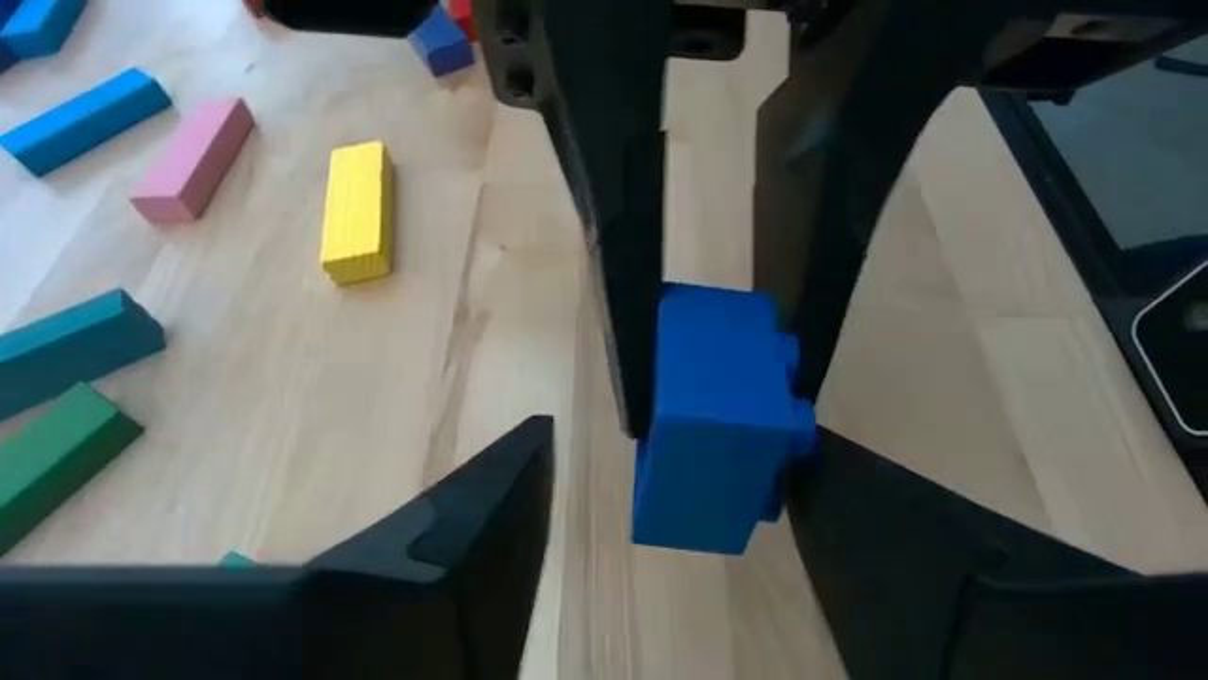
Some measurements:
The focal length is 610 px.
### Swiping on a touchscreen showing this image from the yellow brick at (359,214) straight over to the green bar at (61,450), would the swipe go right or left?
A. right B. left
B

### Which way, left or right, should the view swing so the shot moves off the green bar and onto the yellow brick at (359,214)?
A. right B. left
A

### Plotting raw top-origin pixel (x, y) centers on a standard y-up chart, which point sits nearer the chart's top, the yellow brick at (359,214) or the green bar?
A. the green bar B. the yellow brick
A

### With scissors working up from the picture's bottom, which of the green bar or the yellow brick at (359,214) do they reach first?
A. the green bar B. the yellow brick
A

